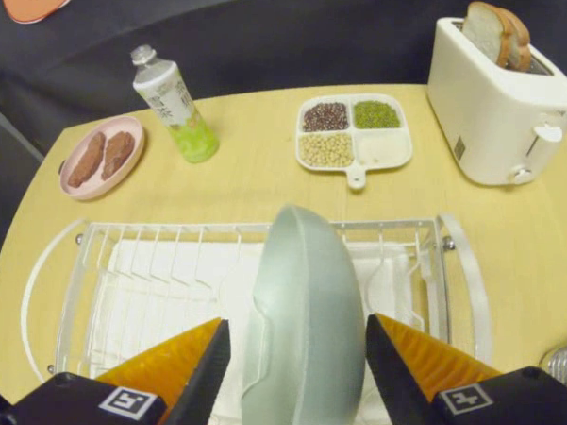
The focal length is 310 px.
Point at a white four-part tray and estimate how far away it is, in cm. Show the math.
Position in the image: (353, 131)
Endpoints: (295, 141), (410, 141)
Size in pixels = 410 − 295 = 115 px
True size ≈ 17.3 cm
Depth = focal length × true size / size in pixels = 310 × 17.3 / 115 = 46.6 cm
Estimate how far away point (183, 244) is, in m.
0.370
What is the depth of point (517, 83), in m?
0.230
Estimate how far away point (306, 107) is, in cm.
50.3
